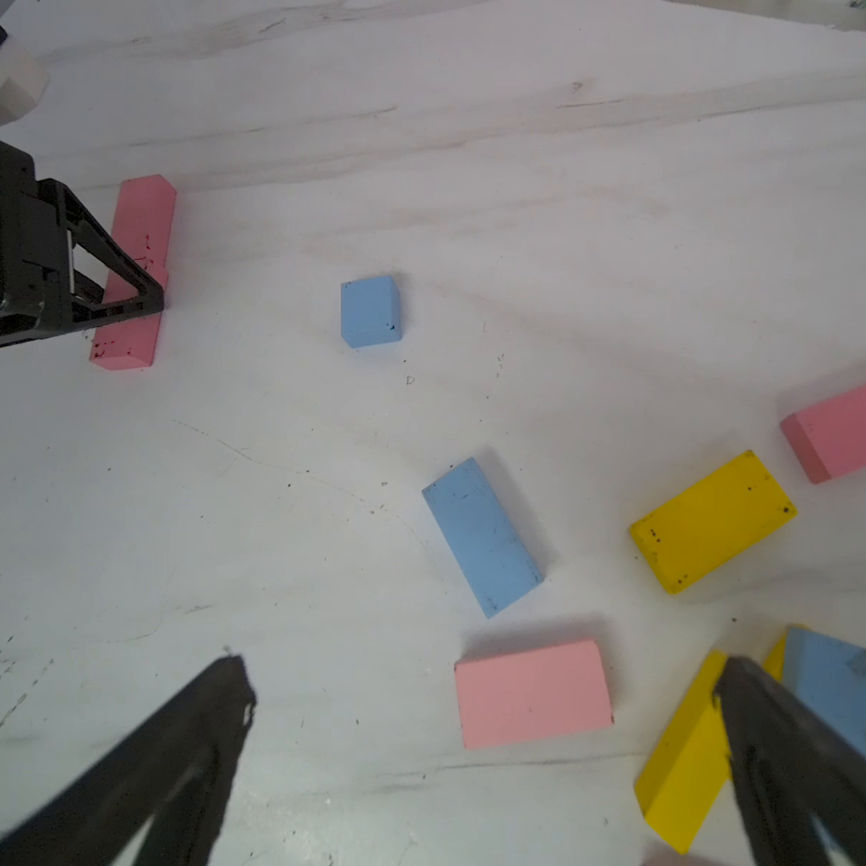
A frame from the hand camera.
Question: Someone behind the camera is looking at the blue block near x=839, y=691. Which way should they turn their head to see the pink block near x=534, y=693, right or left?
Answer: Left

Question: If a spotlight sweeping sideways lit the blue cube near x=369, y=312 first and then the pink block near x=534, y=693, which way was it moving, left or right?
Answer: Right

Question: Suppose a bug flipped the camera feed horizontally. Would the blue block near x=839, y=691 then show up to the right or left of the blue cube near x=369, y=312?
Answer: Left

